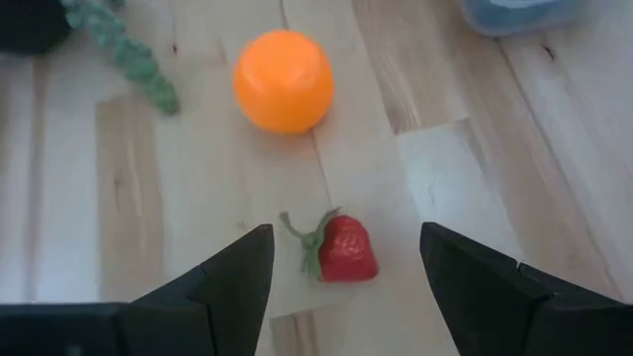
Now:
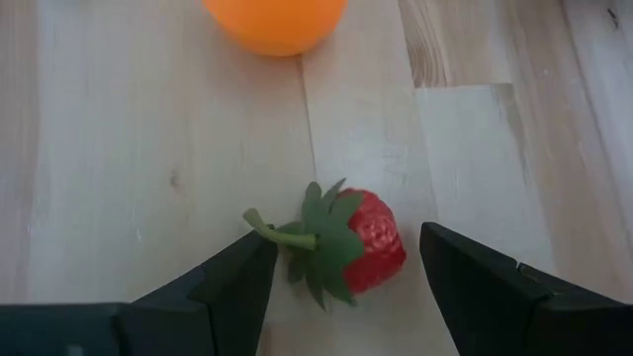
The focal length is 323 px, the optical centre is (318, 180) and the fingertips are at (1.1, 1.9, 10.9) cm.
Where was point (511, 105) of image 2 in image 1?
[470, 135]
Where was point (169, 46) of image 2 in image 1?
[228, 138]
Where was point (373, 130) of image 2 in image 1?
[368, 170]
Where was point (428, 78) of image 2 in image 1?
[404, 126]
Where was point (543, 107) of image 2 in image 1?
[497, 131]
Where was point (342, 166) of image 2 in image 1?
[350, 198]
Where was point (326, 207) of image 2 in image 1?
[325, 224]
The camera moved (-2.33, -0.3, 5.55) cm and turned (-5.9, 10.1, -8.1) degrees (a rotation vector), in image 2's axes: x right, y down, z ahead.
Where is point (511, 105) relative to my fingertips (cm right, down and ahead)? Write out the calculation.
Match in image 1: (470, 135)
Lens distortion: small
Without the rotation = (470, 135) rotated by (5.9, -10.1, 8.1) degrees = (414, 122)
Disparity in x = 414 - 511 = -97 px
Pixels from centre = 414 - 318 = 96 px
Depth = (focal length * move right - pixels from centre * move ahead) / disparity = (323 * (-2.33) - 96 * 5.55) / (-97) = (-752.59 - 532.8) / (-97) = -1285.39 / (-97) = 13.3 cm
Right of the camera ~ 8.1 cm
Down from the camera ~ -3.1 cm
From the fingertips = (right, down, depth) - fingertips = (8.1, -3.1, 13.3) - (1.1, 1.9, 10.9) = (7.0, -5.0, 2.4) cm
Between the fingers? no
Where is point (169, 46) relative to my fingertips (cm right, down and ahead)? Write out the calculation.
Match in image 1: (228, 138)
Lens distortion: small
Without the rotation = (228, 138) rotated by (5.9, -10.1, 8.1) degrees = (170, 82)
Disparity in y = 82 - 46 = 36 px
Pixels from centre = 82 - 180 = -98 px
Depth = (focal length * move down - pixels from centre * move ahead) / disparity = (323 * (-0.3) - (-98) * 5.55) / 36 = (-96.9 - (-543.9)) / 36 = 447 / 36 = 12.4 cm
Right of the camera = (x - centre x) * depth / focal length = (169 - 318) * 12.4 / 323 = -5.7 cm
Down from the camera = (y - centre y) * depth / focal length = (46 - 180) * 12.4 / 323 = -5.1 cm
From the fingertips = (right, down, depth) - fingertips = (-5.7, -5.1, 12.4) - (1.1, 1.9, 10.9) = (-6.8, -7.0, 1.5) cm
Between the fingers? no
